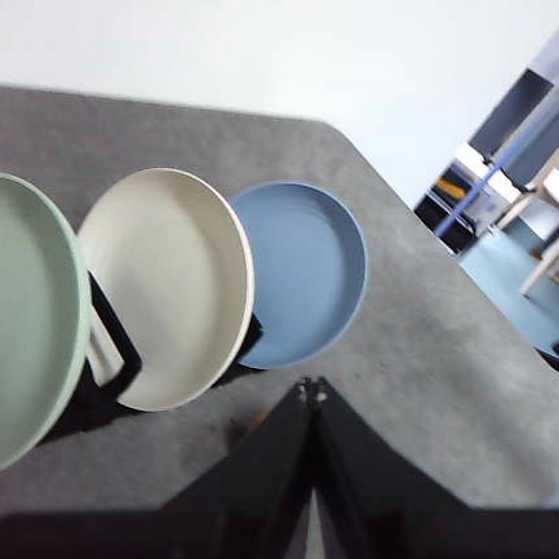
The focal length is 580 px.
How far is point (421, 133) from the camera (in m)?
1.445
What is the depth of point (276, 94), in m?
1.054
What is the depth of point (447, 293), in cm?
97.3
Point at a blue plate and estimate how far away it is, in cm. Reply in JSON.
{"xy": [304, 233], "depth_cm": 62.3}
